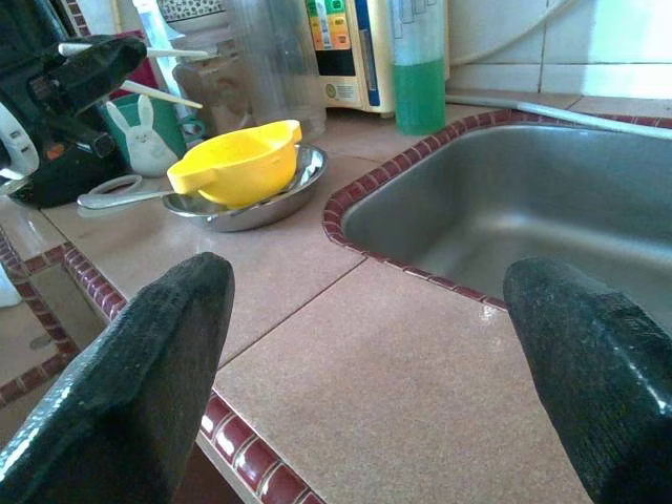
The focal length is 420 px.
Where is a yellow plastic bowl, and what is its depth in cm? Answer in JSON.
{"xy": [244, 167], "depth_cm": 36.6}
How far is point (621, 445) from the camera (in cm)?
6.3
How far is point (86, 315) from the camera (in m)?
0.45
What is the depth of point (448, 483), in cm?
16.8
